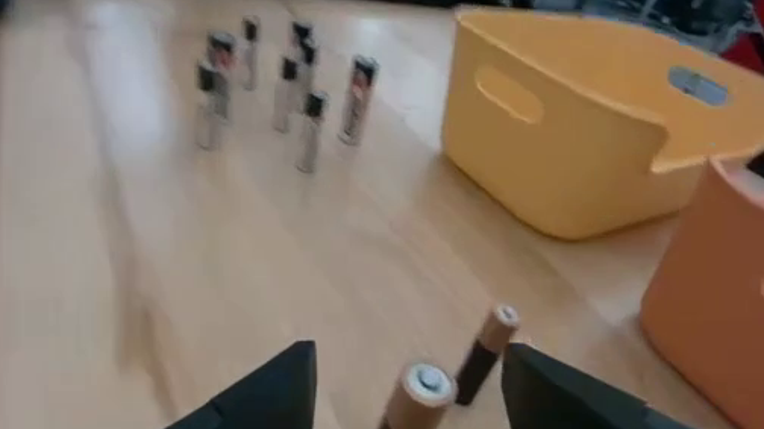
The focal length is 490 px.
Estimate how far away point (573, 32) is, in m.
0.339
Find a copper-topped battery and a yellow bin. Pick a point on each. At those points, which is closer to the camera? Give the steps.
Copper-topped battery: at (500, 325), depth ≈ 14.7 cm
Yellow bin: at (594, 109), depth ≈ 21.0 cm
Comparison: 14.7 < 21.0
Answer: copper-topped battery
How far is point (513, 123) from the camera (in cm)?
24.8
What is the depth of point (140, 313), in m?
0.173
